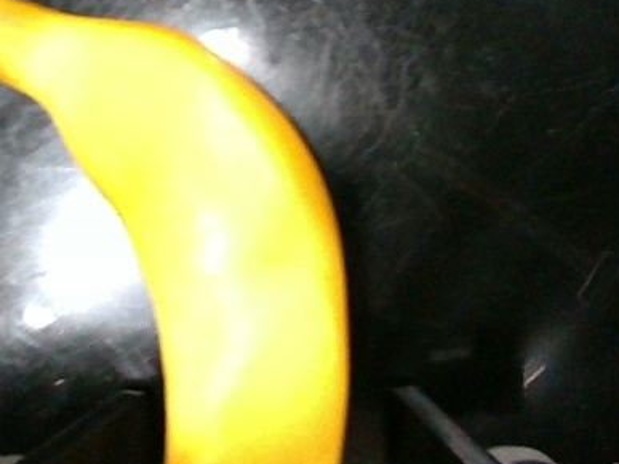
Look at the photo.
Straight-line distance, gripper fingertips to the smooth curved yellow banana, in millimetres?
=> About 81 millimetres
